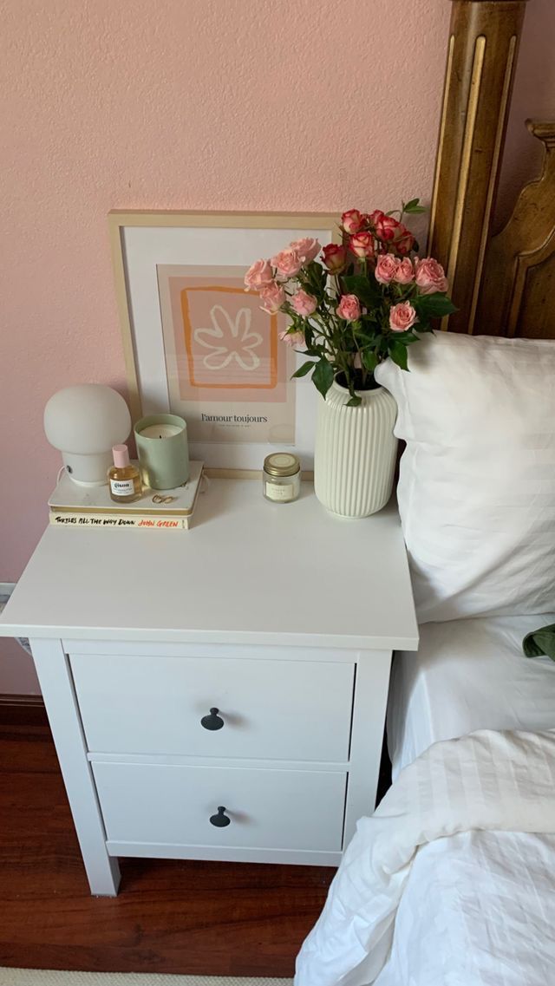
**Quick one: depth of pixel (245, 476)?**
5.5 ft

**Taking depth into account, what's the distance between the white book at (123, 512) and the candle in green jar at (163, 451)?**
0.3 ft

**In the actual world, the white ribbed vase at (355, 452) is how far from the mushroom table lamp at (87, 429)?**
1.2 ft

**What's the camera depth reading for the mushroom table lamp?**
5.1 ft

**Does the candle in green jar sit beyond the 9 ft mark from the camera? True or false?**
false

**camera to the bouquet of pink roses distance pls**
4.6 ft

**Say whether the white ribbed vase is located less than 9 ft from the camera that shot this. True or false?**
true

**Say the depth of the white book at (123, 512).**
5.2 ft

